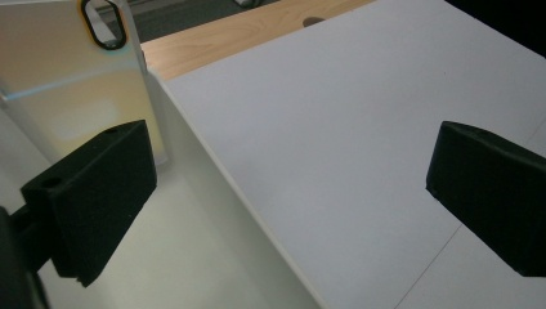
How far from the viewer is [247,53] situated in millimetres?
348

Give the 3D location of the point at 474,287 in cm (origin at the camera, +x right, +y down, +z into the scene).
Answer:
(16.2, 10.7, 22.4)

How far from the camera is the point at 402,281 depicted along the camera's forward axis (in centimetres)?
21.9

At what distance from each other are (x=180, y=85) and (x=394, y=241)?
260mm

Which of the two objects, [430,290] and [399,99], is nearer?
[430,290]

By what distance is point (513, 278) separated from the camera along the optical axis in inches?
9.16

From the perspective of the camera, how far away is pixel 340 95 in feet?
1.080

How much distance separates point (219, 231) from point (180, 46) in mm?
264

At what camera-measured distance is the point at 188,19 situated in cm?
139.7

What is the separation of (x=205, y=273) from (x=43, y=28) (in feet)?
0.563

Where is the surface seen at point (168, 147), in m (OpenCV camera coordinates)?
(-0.085, -0.006, 0.226)

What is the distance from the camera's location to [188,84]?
305 mm

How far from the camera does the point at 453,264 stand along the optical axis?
0.232 m

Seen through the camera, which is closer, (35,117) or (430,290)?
(35,117)

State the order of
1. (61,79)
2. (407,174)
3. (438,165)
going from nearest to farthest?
(438,165) → (61,79) → (407,174)

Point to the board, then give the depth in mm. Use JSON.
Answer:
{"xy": [71, 83], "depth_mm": 160}

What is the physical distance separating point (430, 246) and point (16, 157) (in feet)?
1.004

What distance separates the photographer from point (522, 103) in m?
0.369
